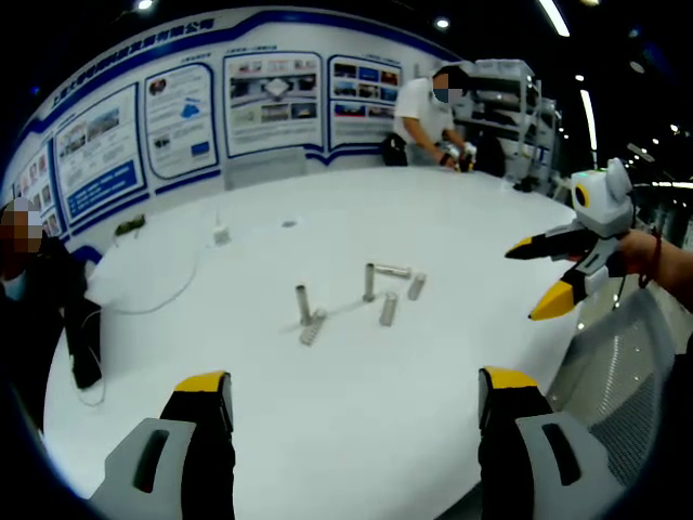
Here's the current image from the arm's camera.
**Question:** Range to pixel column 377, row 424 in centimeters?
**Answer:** ~17.8 cm

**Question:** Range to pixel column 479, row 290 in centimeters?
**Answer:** ~33.8 cm

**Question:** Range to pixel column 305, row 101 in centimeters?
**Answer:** ~179.7 cm

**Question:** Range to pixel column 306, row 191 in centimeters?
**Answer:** ~82.6 cm

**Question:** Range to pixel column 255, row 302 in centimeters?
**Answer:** ~32.0 cm

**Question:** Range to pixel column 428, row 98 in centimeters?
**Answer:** ~115.2 cm

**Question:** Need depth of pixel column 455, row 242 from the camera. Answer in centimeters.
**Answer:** ~48.1 cm

